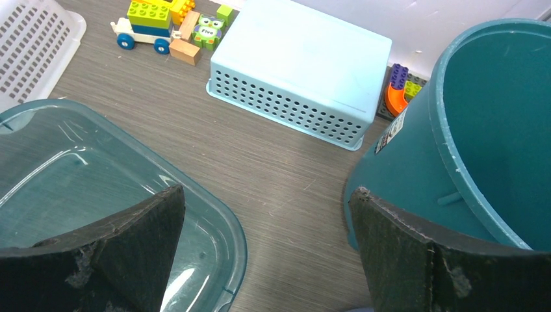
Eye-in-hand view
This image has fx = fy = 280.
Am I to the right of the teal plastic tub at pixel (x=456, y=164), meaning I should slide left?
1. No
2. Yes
1
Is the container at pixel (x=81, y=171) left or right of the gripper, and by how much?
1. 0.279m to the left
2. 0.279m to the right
1
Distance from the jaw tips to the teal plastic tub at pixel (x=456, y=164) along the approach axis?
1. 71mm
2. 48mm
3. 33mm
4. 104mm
3
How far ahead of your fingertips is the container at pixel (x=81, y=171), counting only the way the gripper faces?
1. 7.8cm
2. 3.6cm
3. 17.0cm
3
